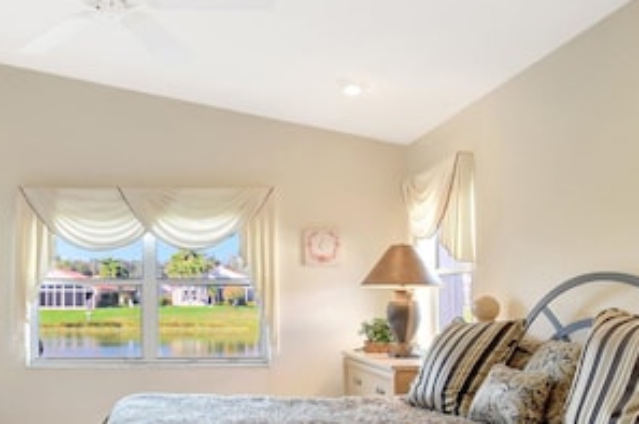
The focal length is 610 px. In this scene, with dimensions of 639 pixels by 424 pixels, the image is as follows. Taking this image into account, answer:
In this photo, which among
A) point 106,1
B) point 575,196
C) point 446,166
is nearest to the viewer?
point 106,1

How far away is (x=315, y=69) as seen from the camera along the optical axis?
152 inches

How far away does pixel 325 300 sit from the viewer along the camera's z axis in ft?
15.7

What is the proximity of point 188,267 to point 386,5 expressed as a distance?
96.7 inches

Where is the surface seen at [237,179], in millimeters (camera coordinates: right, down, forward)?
(-645, -235, 4698)

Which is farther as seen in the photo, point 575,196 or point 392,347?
point 392,347

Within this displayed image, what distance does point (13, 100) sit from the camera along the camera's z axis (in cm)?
441

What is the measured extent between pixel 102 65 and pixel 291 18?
1632mm

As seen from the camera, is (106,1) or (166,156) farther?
(166,156)

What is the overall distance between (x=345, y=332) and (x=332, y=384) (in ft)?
1.36

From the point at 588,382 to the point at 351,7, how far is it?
1.93 m

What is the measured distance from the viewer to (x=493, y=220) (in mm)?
3777

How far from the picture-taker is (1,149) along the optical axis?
4.34m

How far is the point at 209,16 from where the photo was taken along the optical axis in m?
3.31

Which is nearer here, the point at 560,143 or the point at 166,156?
the point at 560,143

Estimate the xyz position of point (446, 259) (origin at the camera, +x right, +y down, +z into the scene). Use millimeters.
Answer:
(847, 357, 4545)

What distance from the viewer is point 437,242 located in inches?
184

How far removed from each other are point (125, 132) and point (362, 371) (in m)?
2.46

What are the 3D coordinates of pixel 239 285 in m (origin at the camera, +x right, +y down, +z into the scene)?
(-0.64, 0.58, 4.74)

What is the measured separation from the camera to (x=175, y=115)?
4.66 m

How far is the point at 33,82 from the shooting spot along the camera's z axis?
446cm

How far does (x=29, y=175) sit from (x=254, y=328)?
2.09m

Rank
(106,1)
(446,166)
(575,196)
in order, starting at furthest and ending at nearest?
(446,166)
(575,196)
(106,1)
